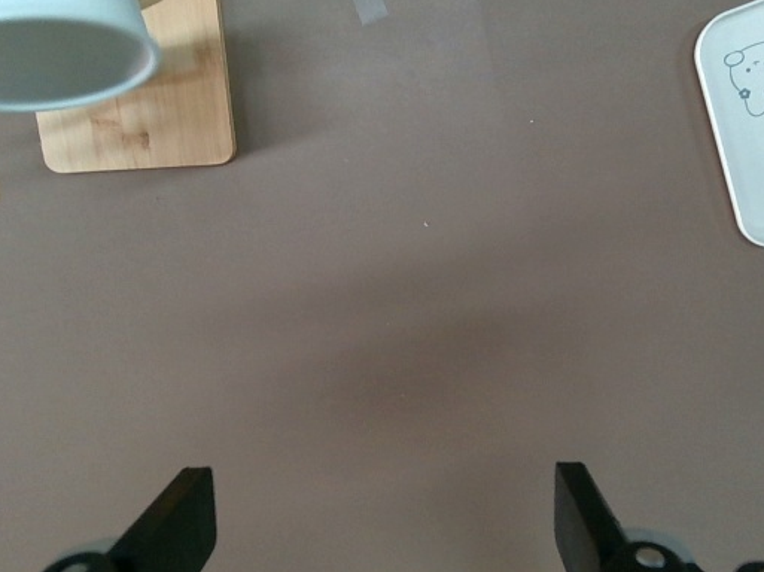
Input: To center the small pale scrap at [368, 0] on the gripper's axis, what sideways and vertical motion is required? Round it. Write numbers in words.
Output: left: four centimetres; up: twenty-five centimetres
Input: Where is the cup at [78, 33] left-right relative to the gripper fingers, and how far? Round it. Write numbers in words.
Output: left: fourteen centimetres
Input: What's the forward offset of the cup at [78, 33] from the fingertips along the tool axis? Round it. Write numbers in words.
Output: ten centimetres
